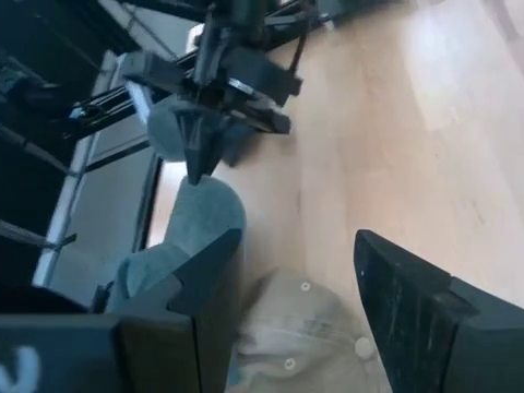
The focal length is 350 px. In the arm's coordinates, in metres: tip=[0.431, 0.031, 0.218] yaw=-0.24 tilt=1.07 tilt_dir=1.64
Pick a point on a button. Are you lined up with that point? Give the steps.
Button: pixel (365, 349)
Spot straight below the gripper: (418, 375)
Offset right in the picture: about -0.032 m
Offset up in the picture: about 0.016 m
Picture right, in the arm's axes = (cos(yaw), sin(yaw)) = (cos(-0.24), sin(-0.24)) = (0.971, -0.238)
Picture up, in the arm's axes = (-sin(yaw), cos(yaw)) = (0.238, 0.971)
Move = offset right * picture right + offset up * picture up = -0.032 * (0.971, -0.238) + 0.016 * (0.238, 0.971) = (-0.027, 0.023) m
Goal = tip + move = (0.431, 0.031) + (-0.027, 0.023) = (0.404, 0.054) m
Distance to move = sqrt((-0.027)^2 + 0.023^2) = 0.035 m
Lined up (within 0.02 m)? 0.035 >= 0.02, so no
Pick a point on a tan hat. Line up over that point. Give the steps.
Tan hat: pixel (304, 350)
Spot straight below the gripper: (418, 375)
Offset right in the picture: about -0.075 m
Offset up in the picture: about 0.017 m
Picture right, in the arm's axes = (cos(yaw), sin(yaw)) = (cos(-0.24), sin(-0.24)) = (0.971, -0.238)
Picture up, in the arm's axes = (-sin(yaw), cos(yaw)) = (0.238, 0.971)
Move = offset right * picture right + offset up * picture up = -0.075 * (0.971, -0.238) + 0.017 * (0.238, 0.971) = (-0.069, 0.034) m
Goal = tip + move = (0.431, 0.031) + (-0.069, 0.034) = (0.362, 0.065) m
Distance to move = sqrt((-0.069)^2 + 0.034^2) = 0.077 m
Lined up before moving (within 0.02 m)? 0.077 >= 0.02, so no
